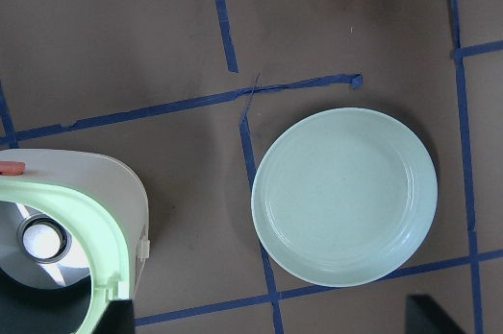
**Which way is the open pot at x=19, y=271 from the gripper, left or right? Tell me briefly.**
Left, as far as I can tell.

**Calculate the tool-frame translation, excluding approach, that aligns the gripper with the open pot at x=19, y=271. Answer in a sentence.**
Move the gripper 0.227 m left and 0.093 m down.

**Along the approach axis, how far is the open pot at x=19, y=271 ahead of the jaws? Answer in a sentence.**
I'd say 0.278 m.

